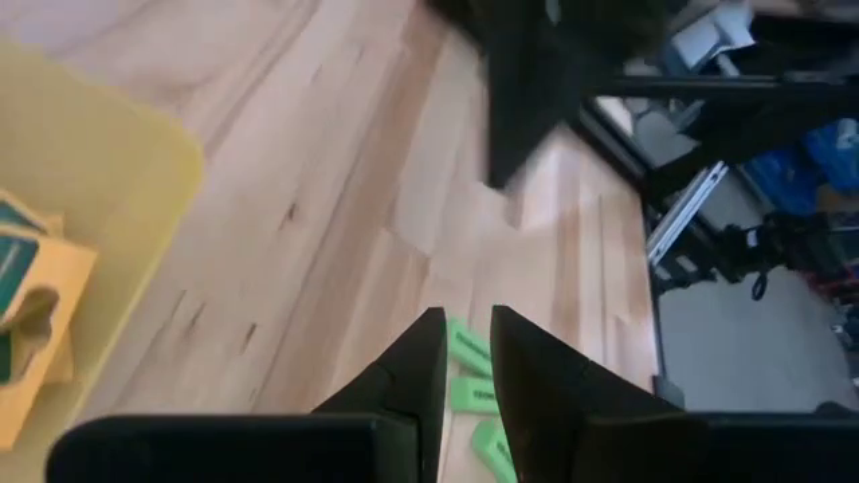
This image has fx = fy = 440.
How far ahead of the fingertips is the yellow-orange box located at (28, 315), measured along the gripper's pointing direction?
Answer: 3.3 centimetres.
